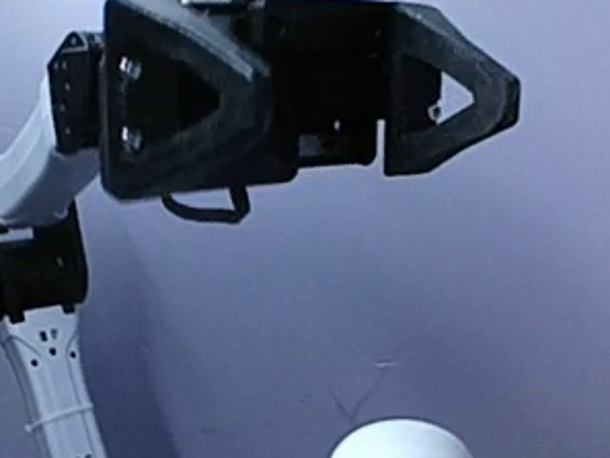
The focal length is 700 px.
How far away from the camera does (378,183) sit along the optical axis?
733 millimetres

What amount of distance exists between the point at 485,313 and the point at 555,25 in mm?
339

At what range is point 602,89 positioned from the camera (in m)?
0.746

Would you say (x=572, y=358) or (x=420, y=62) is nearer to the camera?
(x=420, y=62)

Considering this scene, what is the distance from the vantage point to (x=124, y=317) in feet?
2.368

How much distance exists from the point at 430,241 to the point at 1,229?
1.442ft

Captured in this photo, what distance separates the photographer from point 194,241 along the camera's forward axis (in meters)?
0.720

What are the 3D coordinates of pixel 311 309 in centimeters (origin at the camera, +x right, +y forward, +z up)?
(0.6, 74.3, -8.5)

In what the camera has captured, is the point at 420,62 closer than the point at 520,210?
Yes

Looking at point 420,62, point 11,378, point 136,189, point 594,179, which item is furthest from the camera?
point 594,179

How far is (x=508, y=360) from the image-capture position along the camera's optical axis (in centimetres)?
77.8

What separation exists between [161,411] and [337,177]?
31.8 centimetres

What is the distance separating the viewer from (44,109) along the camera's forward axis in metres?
0.437

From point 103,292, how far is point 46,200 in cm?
25.2

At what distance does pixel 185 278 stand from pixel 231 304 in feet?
0.182

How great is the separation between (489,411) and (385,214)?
0.886 ft

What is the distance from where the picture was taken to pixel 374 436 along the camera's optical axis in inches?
4.30

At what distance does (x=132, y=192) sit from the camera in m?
0.215

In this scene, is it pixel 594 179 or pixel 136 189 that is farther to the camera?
pixel 594 179

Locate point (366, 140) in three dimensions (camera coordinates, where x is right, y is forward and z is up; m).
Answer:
(0.025, 0.282, 0.036)

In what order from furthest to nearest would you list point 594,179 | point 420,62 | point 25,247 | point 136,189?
point 594,179 → point 25,247 → point 420,62 → point 136,189

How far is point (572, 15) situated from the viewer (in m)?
0.730

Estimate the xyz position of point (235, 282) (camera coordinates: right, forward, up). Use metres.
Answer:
(-0.073, 0.731, -0.055)
